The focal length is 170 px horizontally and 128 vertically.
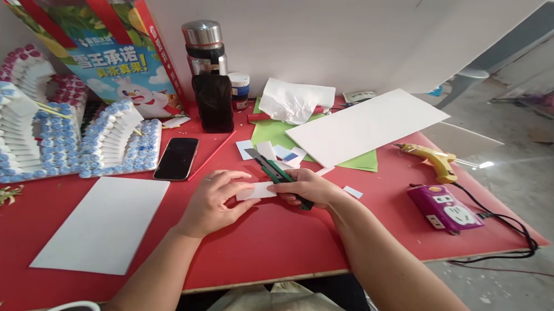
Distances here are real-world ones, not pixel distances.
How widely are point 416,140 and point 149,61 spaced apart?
65.5 cm

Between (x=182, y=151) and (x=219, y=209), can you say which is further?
(x=182, y=151)

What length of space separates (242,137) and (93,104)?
0.456 m

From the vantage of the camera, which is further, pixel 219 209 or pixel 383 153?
pixel 383 153

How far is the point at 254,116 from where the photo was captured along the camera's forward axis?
0.464 meters

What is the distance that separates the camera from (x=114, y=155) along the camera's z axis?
1.015ft

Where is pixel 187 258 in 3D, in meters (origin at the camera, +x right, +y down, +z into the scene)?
(-0.123, 0.190, 0.209)

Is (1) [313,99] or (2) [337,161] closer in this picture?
(2) [337,161]

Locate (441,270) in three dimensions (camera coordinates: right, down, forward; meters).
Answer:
(0.838, 0.795, 1.007)

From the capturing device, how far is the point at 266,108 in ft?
1.478

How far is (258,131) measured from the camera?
0.455 meters

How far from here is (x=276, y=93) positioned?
1.540ft

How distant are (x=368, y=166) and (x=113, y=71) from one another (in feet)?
1.913

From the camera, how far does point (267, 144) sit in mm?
414

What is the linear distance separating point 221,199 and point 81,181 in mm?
330

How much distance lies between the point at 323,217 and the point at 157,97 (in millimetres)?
486

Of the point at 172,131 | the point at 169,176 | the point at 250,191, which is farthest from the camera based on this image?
the point at 169,176

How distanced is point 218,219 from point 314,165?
256 mm

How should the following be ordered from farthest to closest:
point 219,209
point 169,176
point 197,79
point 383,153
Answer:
point 169,176 → point 383,153 → point 197,79 → point 219,209

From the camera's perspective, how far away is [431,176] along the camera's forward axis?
17.35 inches

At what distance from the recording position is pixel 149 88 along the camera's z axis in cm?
33.7

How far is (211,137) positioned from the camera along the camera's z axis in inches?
16.27

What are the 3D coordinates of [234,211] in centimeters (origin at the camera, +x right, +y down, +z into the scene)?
(-6.5, 11.4, 24.9)
